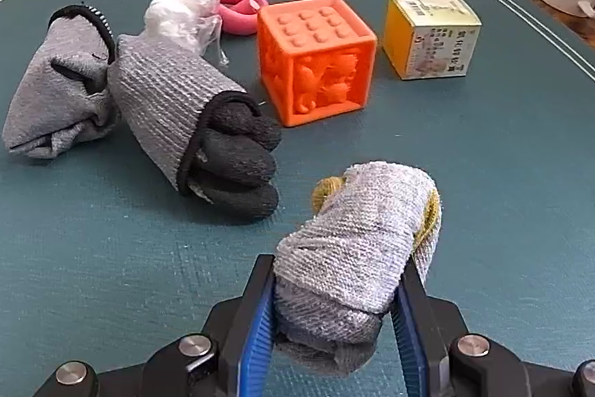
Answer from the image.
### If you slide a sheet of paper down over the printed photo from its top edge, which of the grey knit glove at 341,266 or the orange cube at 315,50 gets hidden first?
The orange cube

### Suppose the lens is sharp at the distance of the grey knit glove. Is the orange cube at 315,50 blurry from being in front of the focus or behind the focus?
Behind the focus

